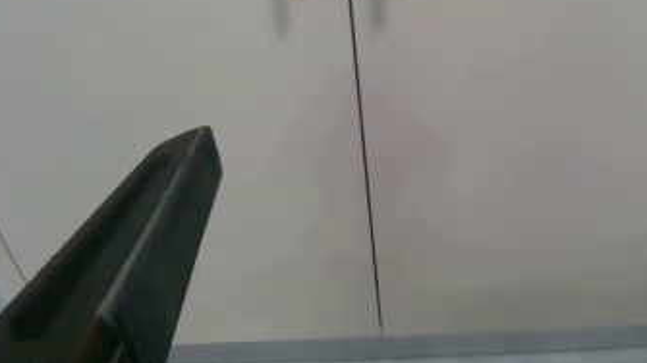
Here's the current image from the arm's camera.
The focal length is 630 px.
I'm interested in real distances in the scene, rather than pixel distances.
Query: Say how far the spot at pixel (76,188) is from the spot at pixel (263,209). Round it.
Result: Approximately 0.17 meters
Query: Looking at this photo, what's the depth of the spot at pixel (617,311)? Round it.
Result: Approximately 0.66 meters
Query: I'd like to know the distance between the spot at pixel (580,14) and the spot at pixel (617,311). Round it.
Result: Approximately 0.36 meters
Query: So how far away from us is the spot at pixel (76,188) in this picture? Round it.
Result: Approximately 0.60 meters
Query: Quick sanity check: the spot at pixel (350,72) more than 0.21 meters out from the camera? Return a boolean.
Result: True
